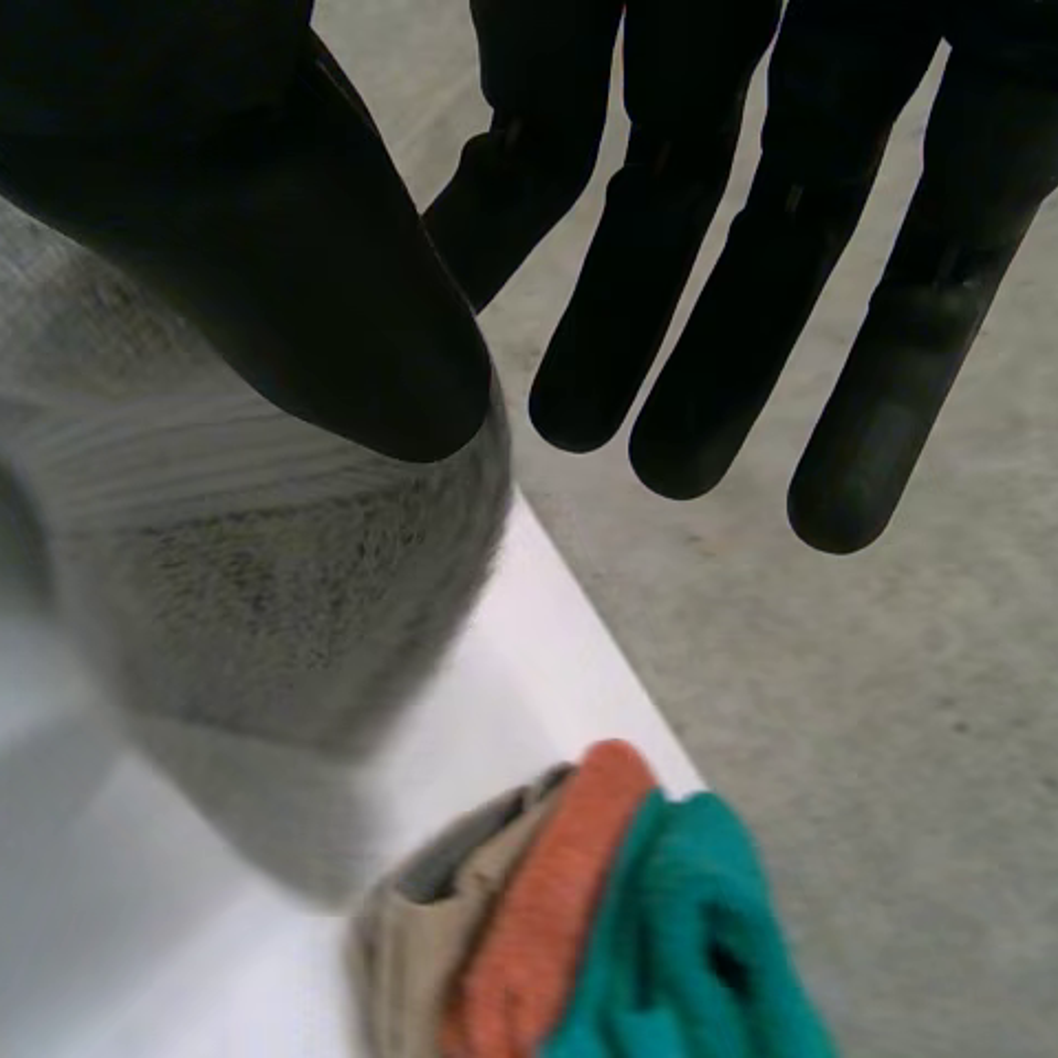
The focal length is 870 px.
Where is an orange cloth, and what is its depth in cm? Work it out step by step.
Position in the image: (519, 979)
Edges: (509, 886), (590, 927)
Span in the image = sqrt((590 - 509)^2 + (927 - 886)^2) = 91 px
True span ≈ 3.5 cm
Distance from the camera = focal length * true span / span in the image = 870 * 3.5 / 91 = 33.5 cm
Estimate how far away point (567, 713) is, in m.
0.619
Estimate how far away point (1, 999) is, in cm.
26.2
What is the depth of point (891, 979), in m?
0.731
